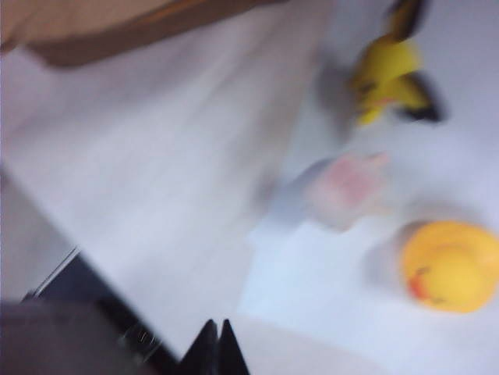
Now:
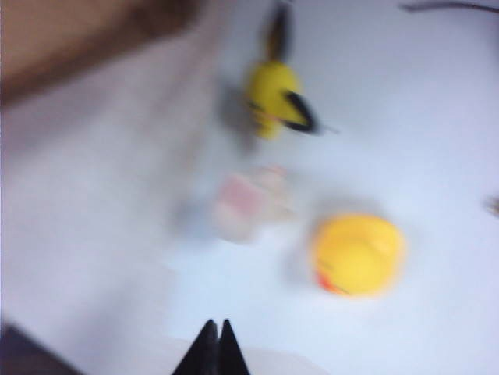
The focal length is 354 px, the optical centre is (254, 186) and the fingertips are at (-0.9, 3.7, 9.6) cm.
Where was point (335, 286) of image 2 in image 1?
[430, 295]
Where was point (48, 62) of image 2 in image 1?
[159, 12]
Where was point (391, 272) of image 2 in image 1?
[491, 291]
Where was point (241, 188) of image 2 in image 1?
[346, 171]
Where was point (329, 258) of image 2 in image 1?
[425, 265]
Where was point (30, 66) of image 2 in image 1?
[140, 15]
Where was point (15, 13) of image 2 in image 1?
out of view
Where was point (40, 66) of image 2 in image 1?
[150, 16]
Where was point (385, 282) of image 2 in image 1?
[484, 301]
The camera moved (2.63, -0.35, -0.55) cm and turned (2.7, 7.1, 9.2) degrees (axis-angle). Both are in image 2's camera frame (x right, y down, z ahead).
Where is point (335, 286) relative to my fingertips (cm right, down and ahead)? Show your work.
Match in image 1: (430, 295)
Lens distortion: small
Corrected for the turn = (430, 295) rotated by (-2.7, -7.1, -9.2) degrees = (396, 282)
Disparity in x = 396 - 335 = 61 px
Pixels from centre = 396 - 254 = 142 px
Depth = (focal length * move right - pixels from centre * move ahead) / disparity = (354 * 2.63 - 142 * (-0.55)) / 61 = (931.02 - (-78.1)) / 61 = 1009.12 / 61 = 16.5 cm
Right of the camera = (x - centre x) * depth / focal length = (335 - 254) * 16.5 / 354 = 3.8 cm
Down from the camera = (y - centre y) * depth / focal length = (286 - 186) * 16.5 / 354 = 4.7 cm
From the fingertips = (right, down, depth) - fingertips = (3.8, 4.7, 16.5) - (-0.9, 3.7, 9.6) = (4.7, 1.0, 6.9) cm
Between the fingers? no
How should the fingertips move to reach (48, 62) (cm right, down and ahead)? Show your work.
Match in image 1: (159, 12)
Lens distortion: small
Corrected for the turn = (159, 12) rotated by (-2.7, -7.1, -9.2) degrees = (86, 46)
Disparity in x = 86 - 48 = 38 px
Pixels from centre = 86 - 254 = -168 px
Depth = (focal length * move right - pixels from centre * move ahead) / disparity = (354 * 2.63 - (-168) * (-0.55)) / 38 = (931.02 - 92.4) / 38 = 838.62 / 38 = 22.1 cm
Right of the camera: about -12.7 cm
Down from the camera: about -7.7 cm
From the fingertips = (right, down, depth) - fingertips = (-12.7, -7.7, 22.1) - (-0.9, 3.7, 9.6) = (-11.8, -11.4, 12.5) cm
Between the fingers? no
